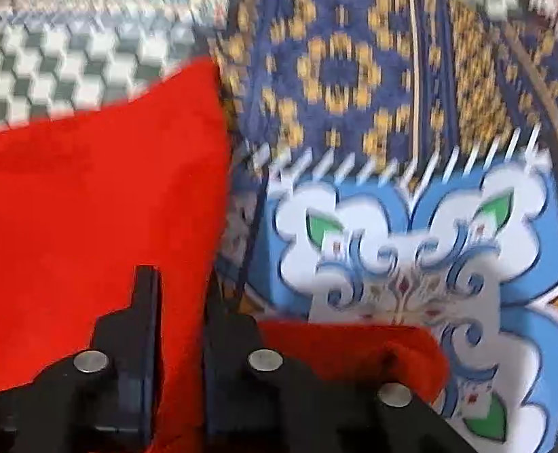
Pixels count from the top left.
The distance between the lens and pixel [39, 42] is one hundred eighty-seven millimetres.
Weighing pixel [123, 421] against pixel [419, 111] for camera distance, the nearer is pixel [123, 421].
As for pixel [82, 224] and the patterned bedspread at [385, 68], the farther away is the patterned bedspread at [385, 68].
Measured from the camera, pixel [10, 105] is one hundred eighty-nine millimetres away.
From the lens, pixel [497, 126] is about one hundred seventy-five millimetres away.
